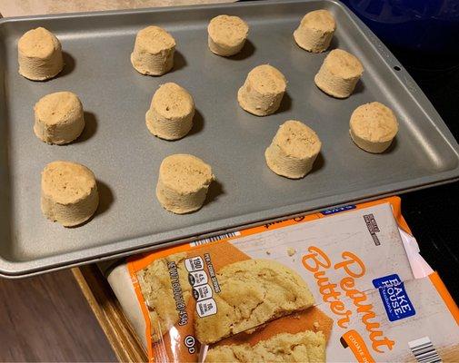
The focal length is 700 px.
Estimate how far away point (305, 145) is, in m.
0.496
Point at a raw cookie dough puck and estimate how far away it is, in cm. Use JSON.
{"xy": [68, 192], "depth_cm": 44.3}
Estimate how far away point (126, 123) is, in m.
0.518
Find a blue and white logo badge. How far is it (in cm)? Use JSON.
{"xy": [394, 297], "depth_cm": 44.8}
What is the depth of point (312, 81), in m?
0.573
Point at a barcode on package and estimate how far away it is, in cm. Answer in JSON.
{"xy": [214, 239], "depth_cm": 45.2}
